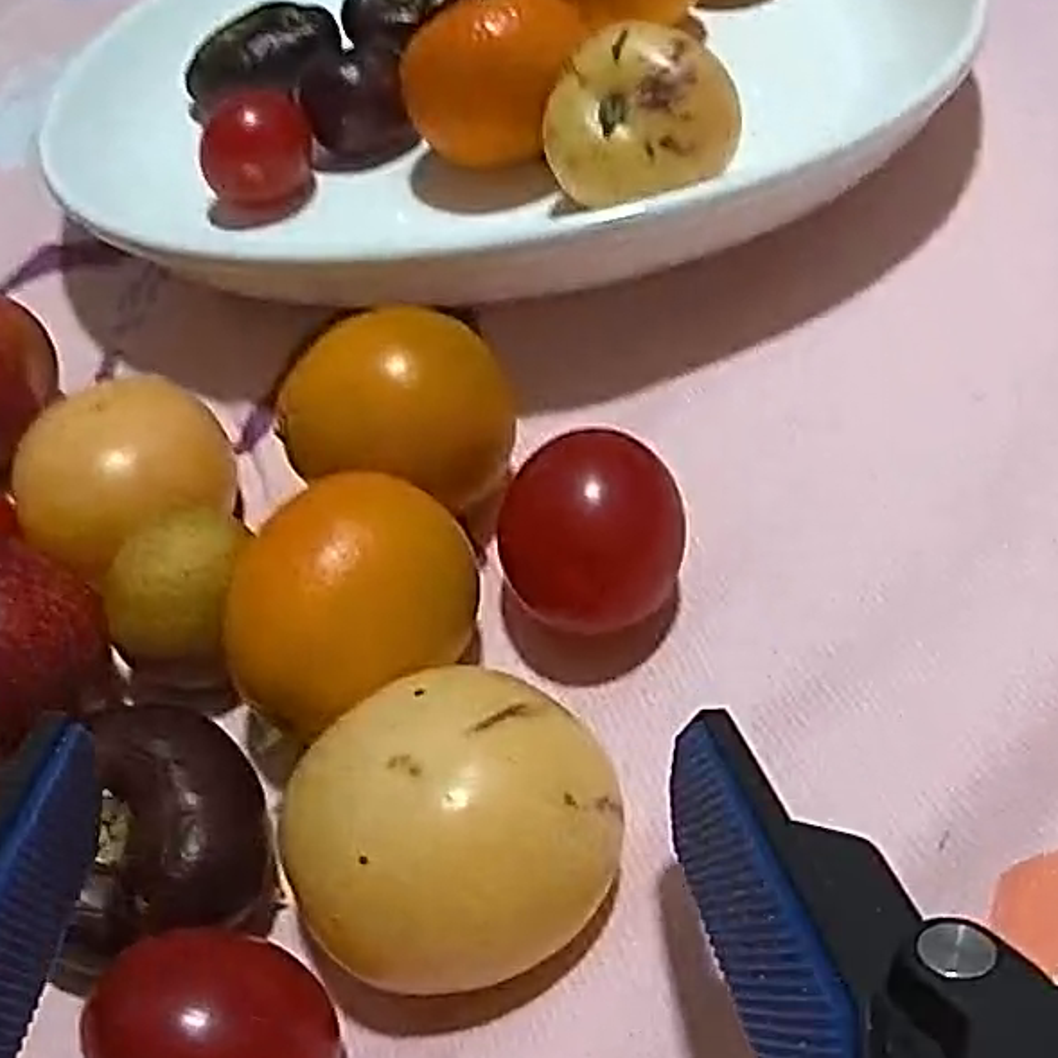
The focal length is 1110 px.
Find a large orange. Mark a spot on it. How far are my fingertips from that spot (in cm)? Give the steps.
Where the fingertips would meet: at (399, 755), depth ≈ 12.9 cm
Large orange: at (358, 584), depth ≈ 15.0 cm
Ahead = object depth - fingertip depth = 15.0 - 12.9 = 2.1 cm
Right of the fingertips ≈ -0.5 cm
Down from the fingertips ≈ -1.8 cm
Straight-line distance = √(ahead² + right² + down²) = √(2.1² + (-0.5)² + (-1.8)²) = 2.8 cm
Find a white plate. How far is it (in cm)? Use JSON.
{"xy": [866, 33], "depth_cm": 26.4}
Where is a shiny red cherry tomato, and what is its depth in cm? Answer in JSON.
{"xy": [207, 1037], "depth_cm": 11.0}
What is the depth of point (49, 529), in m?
0.188
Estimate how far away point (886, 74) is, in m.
0.241
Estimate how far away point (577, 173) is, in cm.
21.5
